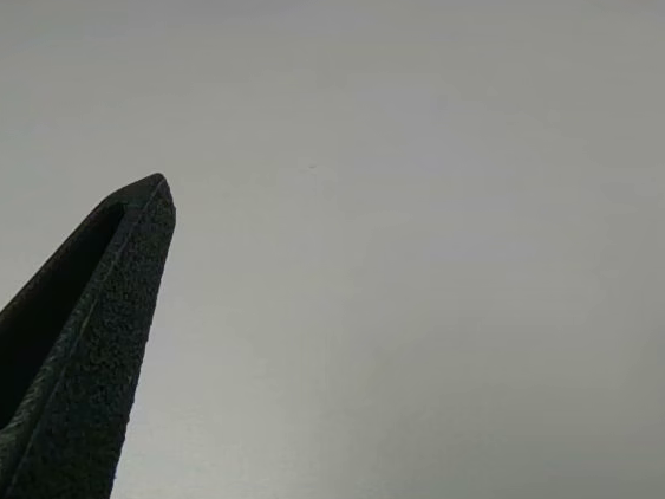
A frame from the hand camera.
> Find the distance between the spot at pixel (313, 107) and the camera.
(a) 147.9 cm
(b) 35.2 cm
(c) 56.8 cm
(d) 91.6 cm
b
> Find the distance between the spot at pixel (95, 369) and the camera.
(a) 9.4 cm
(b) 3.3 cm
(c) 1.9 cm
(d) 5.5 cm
a
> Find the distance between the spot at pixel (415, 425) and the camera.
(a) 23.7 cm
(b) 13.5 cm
a
